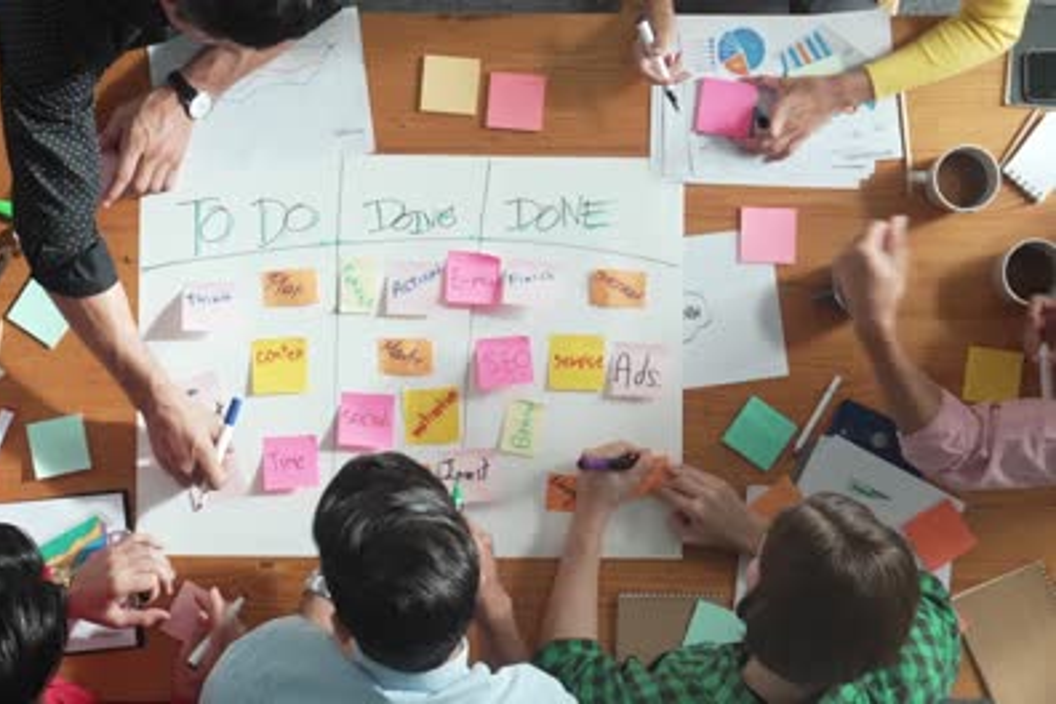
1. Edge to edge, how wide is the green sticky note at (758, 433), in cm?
It's about 9 centimetres across.
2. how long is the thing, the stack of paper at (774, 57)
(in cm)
Probably 33 centimetres.
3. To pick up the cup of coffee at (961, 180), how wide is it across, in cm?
I'd say 9 centimetres.
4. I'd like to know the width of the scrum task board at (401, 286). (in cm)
I'd say 70 centimetres.
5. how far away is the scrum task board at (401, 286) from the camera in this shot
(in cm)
About 223 centimetres.
